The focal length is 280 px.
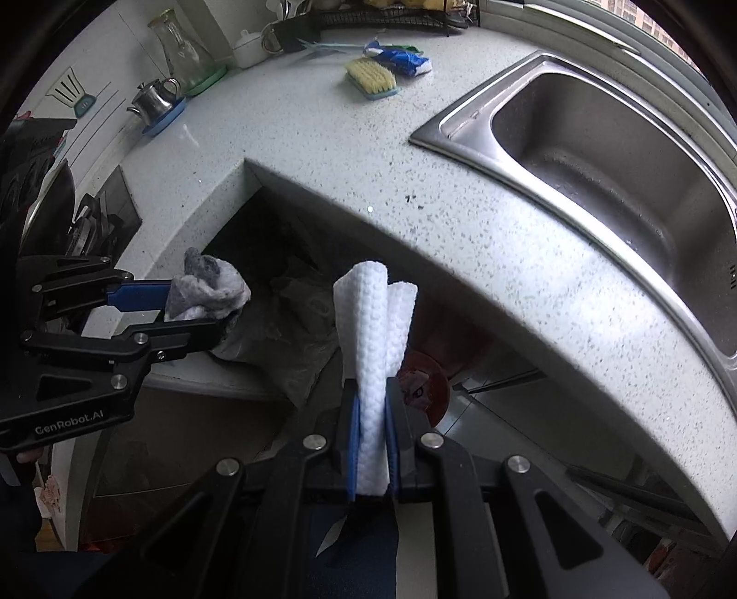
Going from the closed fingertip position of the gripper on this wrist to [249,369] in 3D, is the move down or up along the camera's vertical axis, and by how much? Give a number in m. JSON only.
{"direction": "down", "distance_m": 0.116}

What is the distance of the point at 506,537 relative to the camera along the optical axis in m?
0.047

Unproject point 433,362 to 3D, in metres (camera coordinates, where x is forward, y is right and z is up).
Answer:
(0.678, 0.155, -0.119)

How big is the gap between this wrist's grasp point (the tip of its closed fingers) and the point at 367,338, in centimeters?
3.1

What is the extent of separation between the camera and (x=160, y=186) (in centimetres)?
28.6

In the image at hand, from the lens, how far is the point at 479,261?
0.165 meters

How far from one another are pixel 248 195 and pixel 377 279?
0.841 feet

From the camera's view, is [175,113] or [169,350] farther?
[175,113]

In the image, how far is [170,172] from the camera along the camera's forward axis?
0.958ft

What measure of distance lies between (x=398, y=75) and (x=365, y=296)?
1.062ft

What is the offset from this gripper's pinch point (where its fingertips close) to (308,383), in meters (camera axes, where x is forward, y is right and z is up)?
(0.697, -0.190, -0.175)

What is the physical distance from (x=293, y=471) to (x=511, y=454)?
94.5 centimetres

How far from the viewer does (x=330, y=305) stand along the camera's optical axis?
0.759 metres

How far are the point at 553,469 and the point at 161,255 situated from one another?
1.137 meters

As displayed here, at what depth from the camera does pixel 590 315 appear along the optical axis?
0.139 metres

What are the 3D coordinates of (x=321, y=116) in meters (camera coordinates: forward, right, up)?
(0.248, -0.054, 0.215)

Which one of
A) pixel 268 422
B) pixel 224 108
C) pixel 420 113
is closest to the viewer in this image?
pixel 420 113

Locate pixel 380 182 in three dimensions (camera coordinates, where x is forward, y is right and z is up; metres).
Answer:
(0.199, 0.007, 0.101)

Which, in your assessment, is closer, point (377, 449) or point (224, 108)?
point (377, 449)

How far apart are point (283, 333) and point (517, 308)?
2.030 ft

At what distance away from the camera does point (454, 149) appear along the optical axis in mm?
190

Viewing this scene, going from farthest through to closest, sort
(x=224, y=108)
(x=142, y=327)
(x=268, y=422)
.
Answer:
(x=268, y=422) > (x=224, y=108) > (x=142, y=327)

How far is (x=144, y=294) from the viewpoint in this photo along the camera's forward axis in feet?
0.398

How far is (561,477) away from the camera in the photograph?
687 millimetres

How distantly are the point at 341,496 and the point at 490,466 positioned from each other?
1.69 inches

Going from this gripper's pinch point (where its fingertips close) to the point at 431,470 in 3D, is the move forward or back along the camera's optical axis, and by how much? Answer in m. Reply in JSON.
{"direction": "back", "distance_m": 0.061}
